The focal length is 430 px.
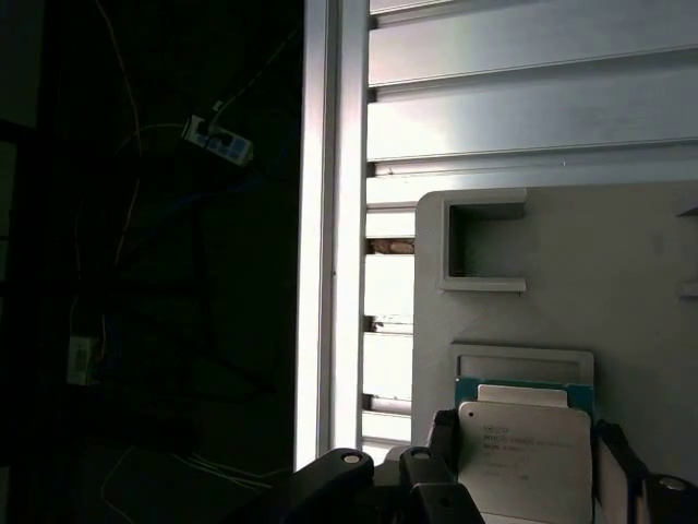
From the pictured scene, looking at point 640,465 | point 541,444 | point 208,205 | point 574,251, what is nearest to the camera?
point 640,465

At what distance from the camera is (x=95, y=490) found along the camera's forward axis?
1607 millimetres

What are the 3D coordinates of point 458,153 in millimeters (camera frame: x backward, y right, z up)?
(-209, 54, 57)

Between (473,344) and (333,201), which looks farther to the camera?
(333,201)

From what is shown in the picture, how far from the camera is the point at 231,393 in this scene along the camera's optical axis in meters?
1.289

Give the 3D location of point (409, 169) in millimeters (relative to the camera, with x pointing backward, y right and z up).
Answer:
(-223, 32, 52)

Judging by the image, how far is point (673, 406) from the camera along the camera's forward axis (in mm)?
158

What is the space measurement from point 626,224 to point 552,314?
0.046 metres

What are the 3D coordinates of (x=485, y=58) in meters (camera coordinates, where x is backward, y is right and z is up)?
(-0.206, 0.067, 0.102)

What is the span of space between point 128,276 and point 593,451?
1.656 meters

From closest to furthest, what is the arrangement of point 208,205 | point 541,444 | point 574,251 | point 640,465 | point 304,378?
point 640,465, point 541,444, point 574,251, point 304,378, point 208,205

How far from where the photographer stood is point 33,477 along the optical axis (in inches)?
59.53

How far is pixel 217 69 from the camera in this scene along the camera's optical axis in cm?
138.2

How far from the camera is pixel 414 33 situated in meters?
0.224

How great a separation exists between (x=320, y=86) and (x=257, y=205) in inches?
41.57

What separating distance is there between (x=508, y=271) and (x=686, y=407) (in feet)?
0.264

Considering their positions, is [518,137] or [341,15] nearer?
[518,137]

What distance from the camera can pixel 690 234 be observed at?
0.157 meters

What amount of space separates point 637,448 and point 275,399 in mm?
1139

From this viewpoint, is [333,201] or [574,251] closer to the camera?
[574,251]

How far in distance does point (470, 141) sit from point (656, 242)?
0.295ft

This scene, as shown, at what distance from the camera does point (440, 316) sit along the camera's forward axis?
0.211 m

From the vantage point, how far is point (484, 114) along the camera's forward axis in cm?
20.5
